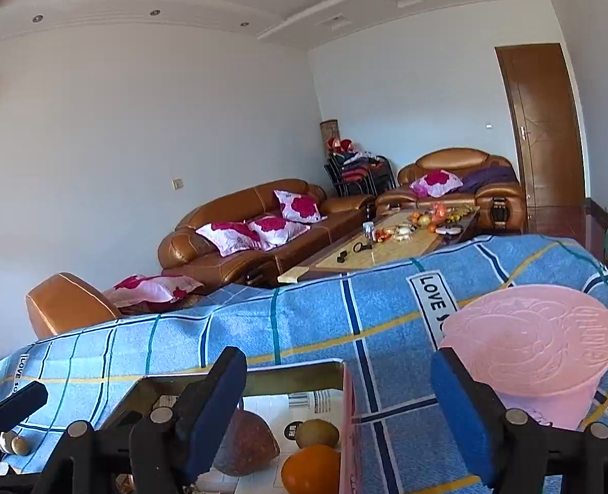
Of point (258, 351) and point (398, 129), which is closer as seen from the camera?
point (258, 351)

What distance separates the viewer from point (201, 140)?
2892mm

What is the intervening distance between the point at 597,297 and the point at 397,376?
17.9 centimetres

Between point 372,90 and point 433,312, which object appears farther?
point 372,90

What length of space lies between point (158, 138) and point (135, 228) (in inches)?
32.77

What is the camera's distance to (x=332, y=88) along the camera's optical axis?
13.814 feet

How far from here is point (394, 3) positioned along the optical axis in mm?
2905

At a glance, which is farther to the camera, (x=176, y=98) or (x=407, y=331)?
(x=176, y=98)

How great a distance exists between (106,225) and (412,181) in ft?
10.487

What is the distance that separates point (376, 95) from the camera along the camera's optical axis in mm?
3906

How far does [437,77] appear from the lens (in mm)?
3379

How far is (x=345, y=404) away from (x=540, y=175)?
4.201 m

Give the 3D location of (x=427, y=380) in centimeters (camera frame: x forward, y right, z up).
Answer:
(22.2, 9.7, -10.7)

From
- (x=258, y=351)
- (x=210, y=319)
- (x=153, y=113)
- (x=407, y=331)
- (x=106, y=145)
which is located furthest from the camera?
(x=153, y=113)

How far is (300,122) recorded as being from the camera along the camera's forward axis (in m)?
4.067

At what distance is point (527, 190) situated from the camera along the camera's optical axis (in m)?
3.200

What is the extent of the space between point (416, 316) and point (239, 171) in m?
3.212

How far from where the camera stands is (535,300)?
0.500 feet

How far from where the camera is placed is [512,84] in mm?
2883

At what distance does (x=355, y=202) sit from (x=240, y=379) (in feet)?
11.139

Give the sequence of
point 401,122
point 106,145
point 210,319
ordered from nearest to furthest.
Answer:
1. point 210,319
2. point 106,145
3. point 401,122

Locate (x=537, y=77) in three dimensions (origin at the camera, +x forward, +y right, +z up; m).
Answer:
(2.655, 2.761, 2.172)

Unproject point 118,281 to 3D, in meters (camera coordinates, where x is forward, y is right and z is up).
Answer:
(2.207, -1.499, -0.247)
